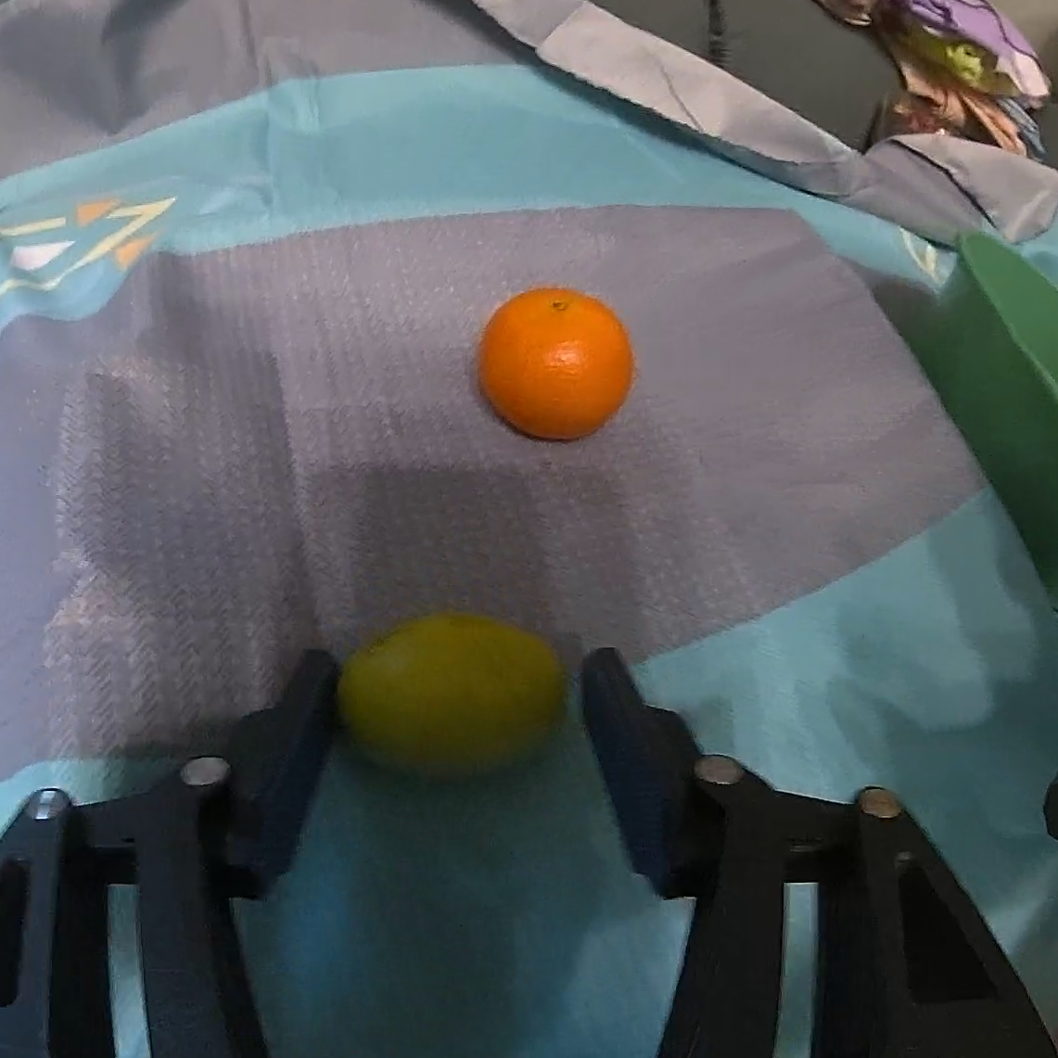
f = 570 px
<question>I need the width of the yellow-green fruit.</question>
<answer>Approximately 44 millimetres.</answer>
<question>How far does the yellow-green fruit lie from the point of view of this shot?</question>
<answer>Approximately 98 millimetres.</answer>
